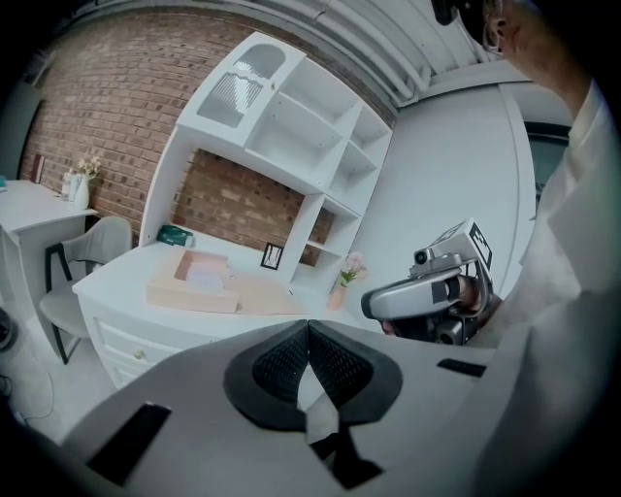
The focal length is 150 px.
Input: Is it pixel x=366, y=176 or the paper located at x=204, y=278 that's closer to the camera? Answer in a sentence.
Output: The nearer to the camera, of pixel x=366, y=176 and the paper located at x=204, y=278, is the paper located at x=204, y=278.
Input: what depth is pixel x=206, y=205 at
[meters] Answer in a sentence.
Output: In this image, the depth of pixel x=206, y=205 is roughly 0.728 m.
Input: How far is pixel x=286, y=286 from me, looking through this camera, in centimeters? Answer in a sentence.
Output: The estimated depth of pixel x=286, y=286 from the camera is 73.5 cm.
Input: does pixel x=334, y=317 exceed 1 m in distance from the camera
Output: nope
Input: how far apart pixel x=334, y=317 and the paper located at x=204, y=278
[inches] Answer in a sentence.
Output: The paper located at x=204, y=278 lies at a distance from pixel x=334, y=317 of about 21.8 in.
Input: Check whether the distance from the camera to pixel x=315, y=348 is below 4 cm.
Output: nope
